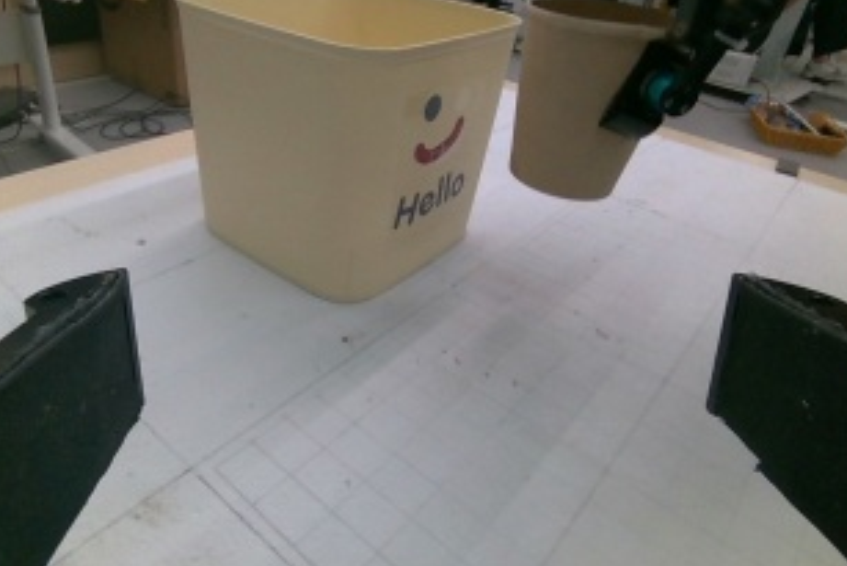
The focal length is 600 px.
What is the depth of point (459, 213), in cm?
38.9
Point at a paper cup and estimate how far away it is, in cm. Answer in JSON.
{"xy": [578, 98], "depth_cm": 27.0}
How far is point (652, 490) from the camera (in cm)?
25.7
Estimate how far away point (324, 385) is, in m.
0.293
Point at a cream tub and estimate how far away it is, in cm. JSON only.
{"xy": [351, 125], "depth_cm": 28.6}
